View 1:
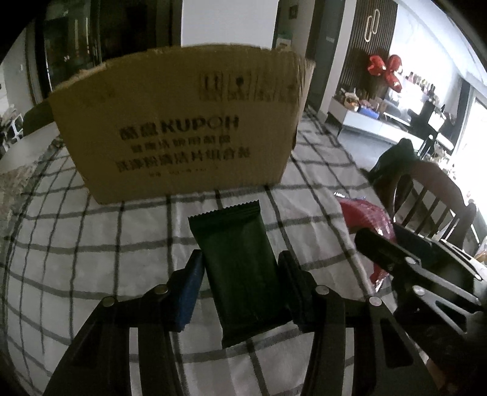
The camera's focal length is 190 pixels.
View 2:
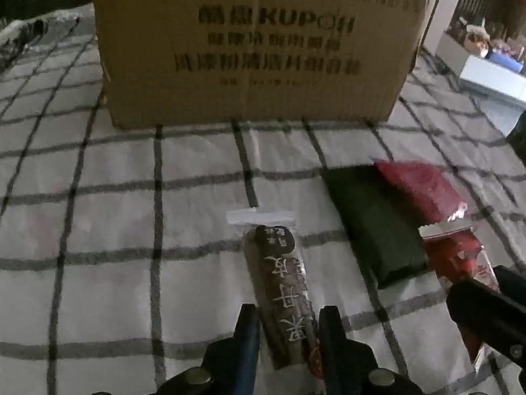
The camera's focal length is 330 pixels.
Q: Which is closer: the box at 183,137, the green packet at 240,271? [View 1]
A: The green packet
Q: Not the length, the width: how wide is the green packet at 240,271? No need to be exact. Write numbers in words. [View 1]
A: Forty-four millimetres
